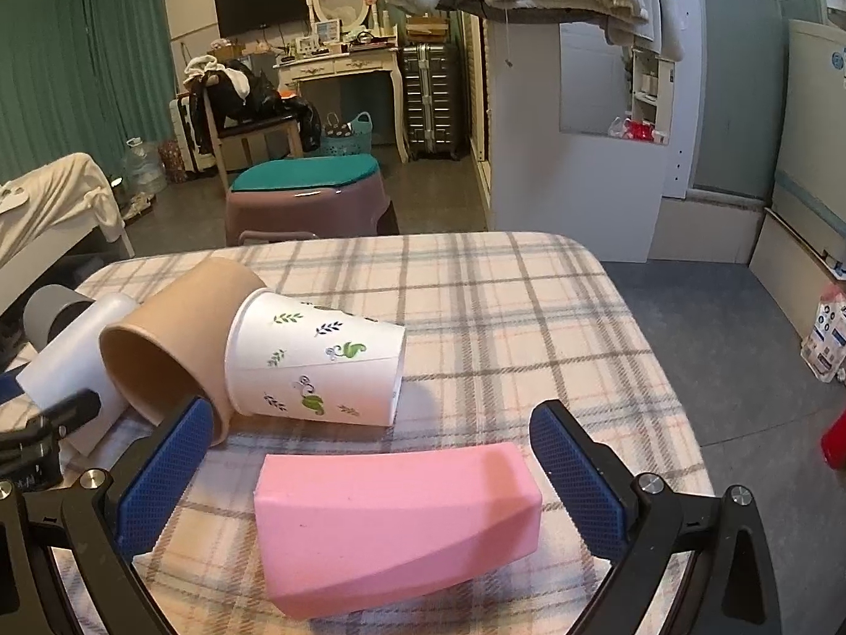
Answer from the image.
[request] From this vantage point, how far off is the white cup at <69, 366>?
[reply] It's roughly 0.174 metres from the lens.
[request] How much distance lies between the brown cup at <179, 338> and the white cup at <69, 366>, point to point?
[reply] About 0.096 metres.
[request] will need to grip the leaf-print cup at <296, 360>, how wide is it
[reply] Best guess: 0.057 metres.
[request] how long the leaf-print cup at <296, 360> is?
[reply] Roughly 0.084 metres.
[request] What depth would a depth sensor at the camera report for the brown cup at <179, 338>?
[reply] I'd estimate 0.164 metres.
